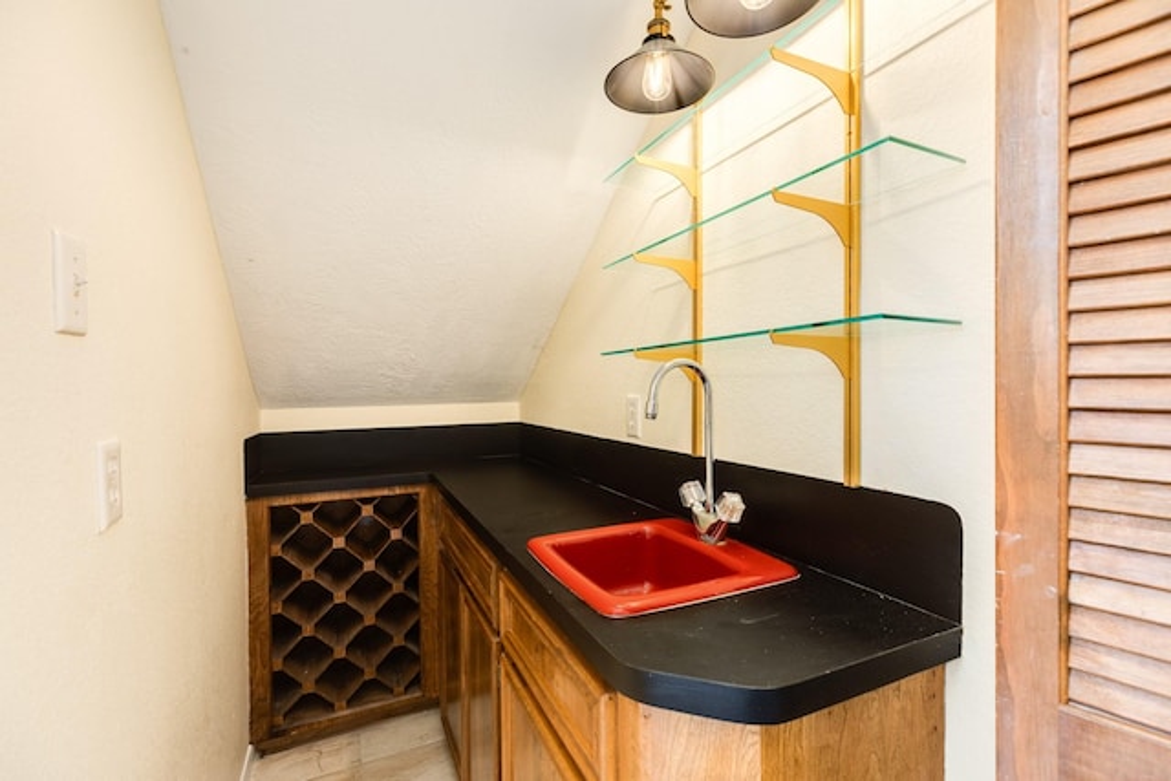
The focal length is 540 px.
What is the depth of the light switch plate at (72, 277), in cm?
69.8
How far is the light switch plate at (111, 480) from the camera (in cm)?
79.2
